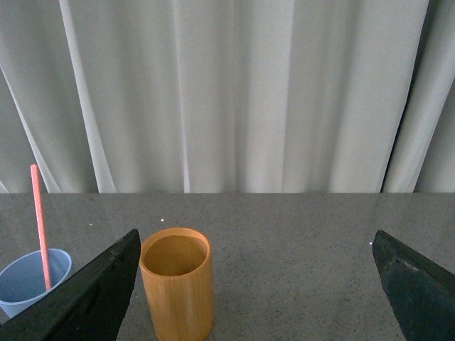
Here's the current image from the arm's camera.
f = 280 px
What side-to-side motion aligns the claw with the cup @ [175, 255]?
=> 7.5 centimeters left
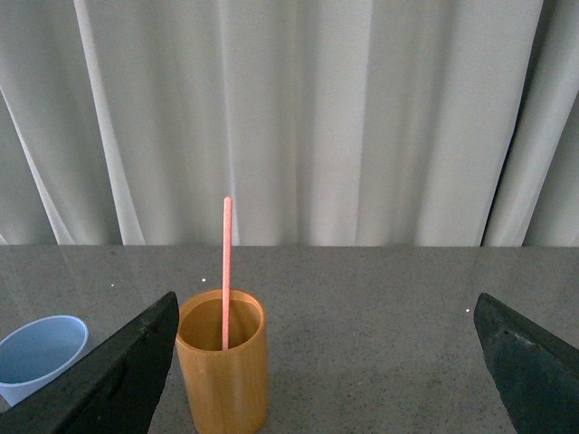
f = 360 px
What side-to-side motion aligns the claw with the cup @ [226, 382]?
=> 6.1 centimeters left
